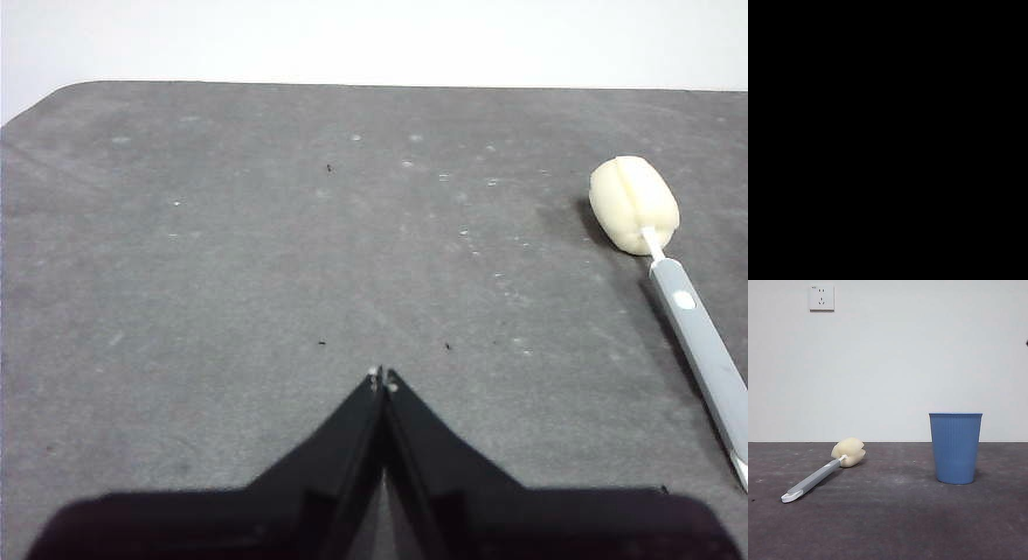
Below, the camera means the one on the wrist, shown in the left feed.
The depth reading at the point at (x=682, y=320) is 308 mm.
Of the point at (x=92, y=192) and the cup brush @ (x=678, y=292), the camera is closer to the cup brush @ (x=678, y=292).
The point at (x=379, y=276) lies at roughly 357 mm from the camera.
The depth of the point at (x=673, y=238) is 416 mm.
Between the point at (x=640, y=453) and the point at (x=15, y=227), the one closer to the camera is the point at (x=640, y=453).
